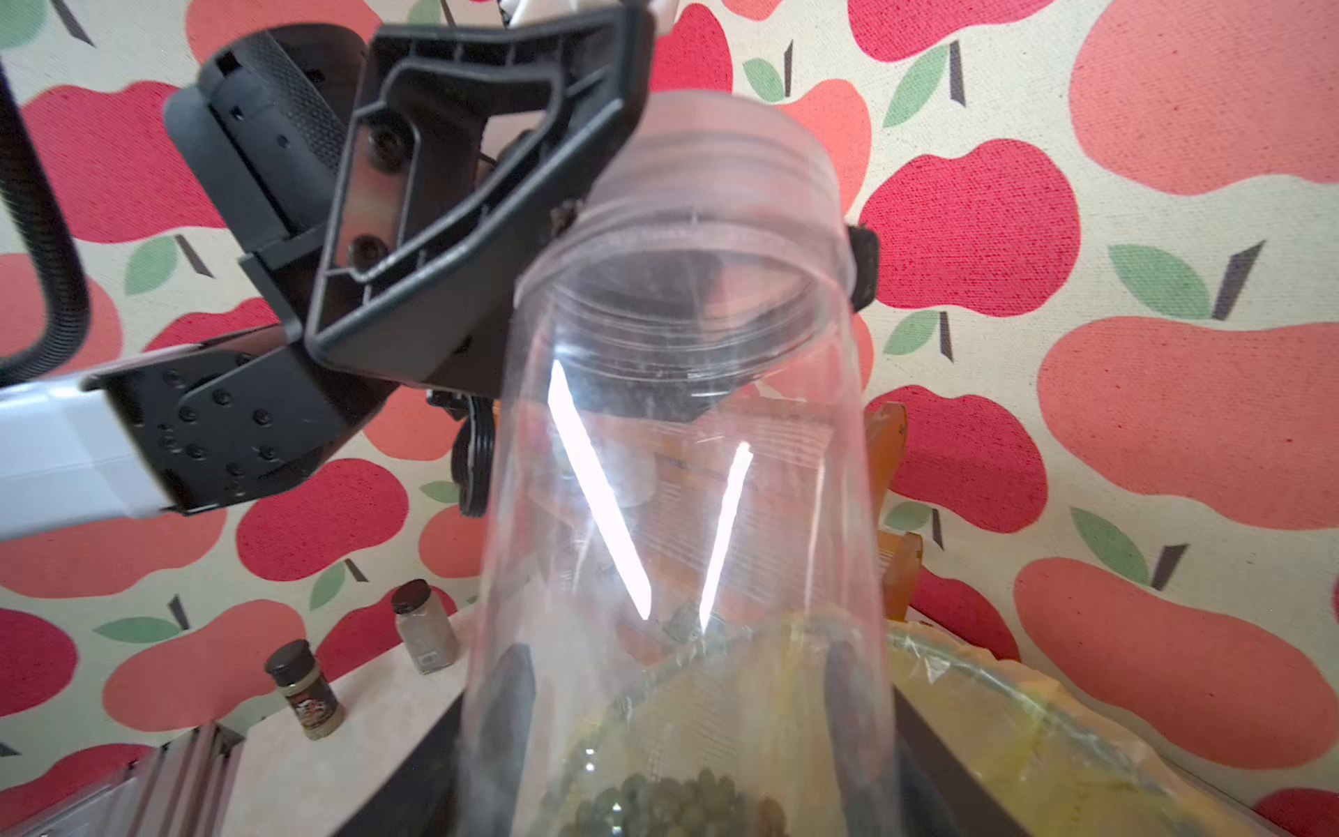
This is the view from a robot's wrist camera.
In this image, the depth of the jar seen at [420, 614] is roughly 58 cm.
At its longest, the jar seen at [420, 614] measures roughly 11 cm.
